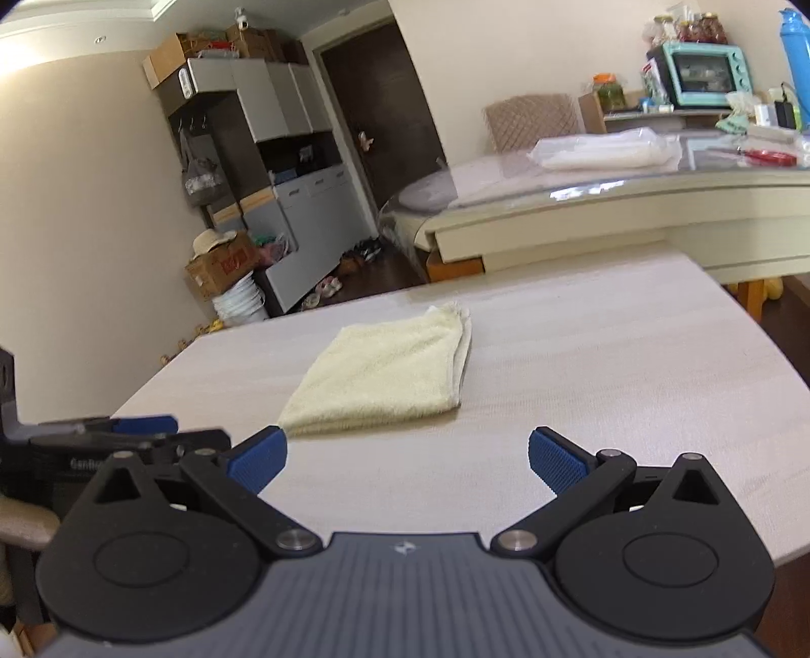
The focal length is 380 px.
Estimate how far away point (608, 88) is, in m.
1.196
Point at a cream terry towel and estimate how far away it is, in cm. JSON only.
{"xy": [398, 371], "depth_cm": 29.8}
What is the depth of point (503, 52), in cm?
134.5
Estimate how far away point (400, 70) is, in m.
2.731
